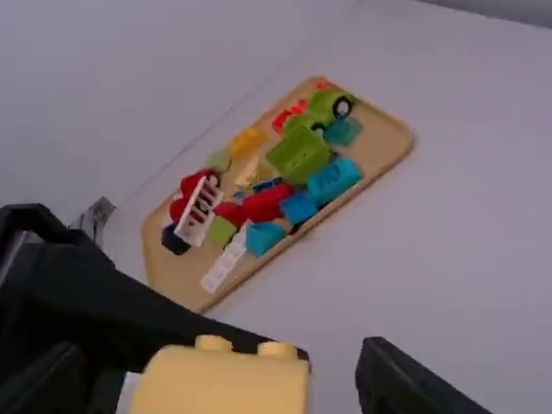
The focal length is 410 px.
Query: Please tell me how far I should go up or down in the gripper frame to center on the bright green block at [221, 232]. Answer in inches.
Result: down by 7.0 in
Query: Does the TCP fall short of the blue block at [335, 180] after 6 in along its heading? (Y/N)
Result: Y
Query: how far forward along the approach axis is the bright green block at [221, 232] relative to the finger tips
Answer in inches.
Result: 15.3 in
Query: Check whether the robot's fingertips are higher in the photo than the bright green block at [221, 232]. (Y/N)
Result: N
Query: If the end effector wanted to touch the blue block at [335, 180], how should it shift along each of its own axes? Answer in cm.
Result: right by 12.5 cm, down by 9.2 cm, forward by 34.8 cm
